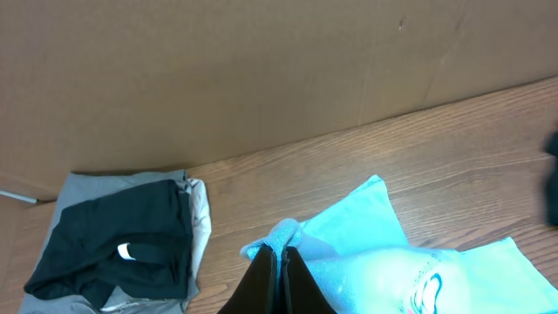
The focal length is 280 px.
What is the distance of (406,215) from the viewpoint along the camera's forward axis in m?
0.510

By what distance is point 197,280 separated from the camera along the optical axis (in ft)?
1.696

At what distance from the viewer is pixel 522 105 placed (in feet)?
1.871

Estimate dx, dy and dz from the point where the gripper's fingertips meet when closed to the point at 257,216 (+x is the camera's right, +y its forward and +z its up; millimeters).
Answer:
(-43, 460, -82)

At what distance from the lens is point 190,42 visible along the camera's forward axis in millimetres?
339

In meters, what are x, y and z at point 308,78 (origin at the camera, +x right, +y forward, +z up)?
(0.044, 0.442, 0.124)

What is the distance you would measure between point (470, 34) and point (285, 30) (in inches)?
11.84

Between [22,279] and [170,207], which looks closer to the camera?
[170,207]

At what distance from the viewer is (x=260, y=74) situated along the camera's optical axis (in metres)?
0.412

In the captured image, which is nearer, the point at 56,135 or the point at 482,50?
the point at 56,135

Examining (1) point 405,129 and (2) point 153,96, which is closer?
(2) point 153,96

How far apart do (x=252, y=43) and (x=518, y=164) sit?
526 mm

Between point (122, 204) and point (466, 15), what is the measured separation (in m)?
0.608

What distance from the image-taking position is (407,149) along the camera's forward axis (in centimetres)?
56.9

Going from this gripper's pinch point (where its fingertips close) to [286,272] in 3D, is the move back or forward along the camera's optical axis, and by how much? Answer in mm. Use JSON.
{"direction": "back", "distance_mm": 23}

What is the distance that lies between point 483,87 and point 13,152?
873 mm

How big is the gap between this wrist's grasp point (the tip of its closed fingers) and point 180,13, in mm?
302

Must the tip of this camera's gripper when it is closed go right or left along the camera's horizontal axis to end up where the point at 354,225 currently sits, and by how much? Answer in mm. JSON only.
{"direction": "right", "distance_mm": 136}

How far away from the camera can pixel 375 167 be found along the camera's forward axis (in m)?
0.562

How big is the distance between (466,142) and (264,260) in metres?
0.607

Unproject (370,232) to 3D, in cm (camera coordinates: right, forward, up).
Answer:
(16.2, 50.6, -13.4)

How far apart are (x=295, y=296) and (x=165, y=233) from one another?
45.6 cm

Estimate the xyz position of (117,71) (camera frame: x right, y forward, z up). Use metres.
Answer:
(-0.205, 0.353, 0.109)

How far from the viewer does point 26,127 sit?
0.411 meters

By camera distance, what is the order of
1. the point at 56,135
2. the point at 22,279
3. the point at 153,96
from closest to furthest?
the point at 153,96 < the point at 56,135 < the point at 22,279

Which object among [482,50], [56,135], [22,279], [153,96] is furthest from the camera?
[22,279]

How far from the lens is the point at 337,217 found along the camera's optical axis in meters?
0.528
